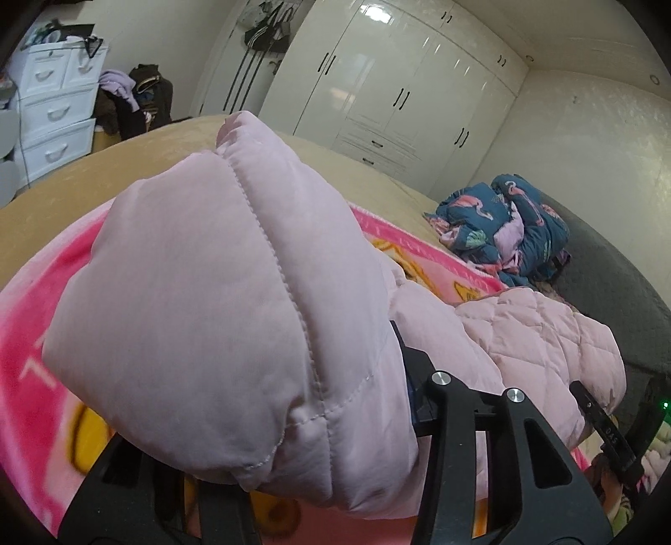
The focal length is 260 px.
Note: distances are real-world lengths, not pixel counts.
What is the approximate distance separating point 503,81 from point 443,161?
1.311 metres

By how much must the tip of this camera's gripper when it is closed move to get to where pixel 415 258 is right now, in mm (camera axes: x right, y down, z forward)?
(202, -56, 490)

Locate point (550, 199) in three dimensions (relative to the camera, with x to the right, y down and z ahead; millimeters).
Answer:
(1740, -544, 1485)

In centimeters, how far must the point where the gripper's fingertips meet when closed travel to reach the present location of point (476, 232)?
93.0

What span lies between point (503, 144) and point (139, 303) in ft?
10.341

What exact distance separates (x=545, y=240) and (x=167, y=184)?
4.203 feet

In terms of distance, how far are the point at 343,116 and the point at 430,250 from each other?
2019 mm

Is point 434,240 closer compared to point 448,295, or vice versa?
point 448,295

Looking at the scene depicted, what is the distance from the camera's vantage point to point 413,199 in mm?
1402

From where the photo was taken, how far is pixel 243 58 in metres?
2.114

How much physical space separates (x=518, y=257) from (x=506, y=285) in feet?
0.705

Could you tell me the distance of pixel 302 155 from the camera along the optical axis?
105.7 cm

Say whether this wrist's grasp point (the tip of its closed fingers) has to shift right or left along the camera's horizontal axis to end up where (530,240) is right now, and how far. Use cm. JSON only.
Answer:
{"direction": "right", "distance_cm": 88.2}

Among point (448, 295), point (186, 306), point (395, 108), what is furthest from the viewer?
point (395, 108)

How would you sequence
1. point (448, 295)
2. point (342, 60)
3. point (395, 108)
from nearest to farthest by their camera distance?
point (448, 295) < point (342, 60) < point (395, 108)

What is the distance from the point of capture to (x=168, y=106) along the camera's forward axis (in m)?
1.368

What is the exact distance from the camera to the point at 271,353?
0.060 metres

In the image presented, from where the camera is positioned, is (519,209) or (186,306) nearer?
(186,306)

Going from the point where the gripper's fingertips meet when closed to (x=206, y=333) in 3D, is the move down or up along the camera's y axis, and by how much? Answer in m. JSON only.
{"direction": "up", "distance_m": 0.019}

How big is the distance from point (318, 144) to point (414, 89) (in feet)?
3.704

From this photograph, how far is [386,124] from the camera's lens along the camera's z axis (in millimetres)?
2226

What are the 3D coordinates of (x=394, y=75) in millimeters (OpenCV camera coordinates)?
(576, -1837, 1916)

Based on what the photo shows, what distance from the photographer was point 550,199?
1476 millimetres

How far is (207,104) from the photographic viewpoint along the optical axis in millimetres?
2411

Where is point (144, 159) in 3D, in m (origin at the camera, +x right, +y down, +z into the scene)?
(-0.443, -0.251, 0.441)

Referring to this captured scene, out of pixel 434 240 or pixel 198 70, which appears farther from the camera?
pixel 198 70

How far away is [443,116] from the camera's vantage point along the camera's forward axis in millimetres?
2164
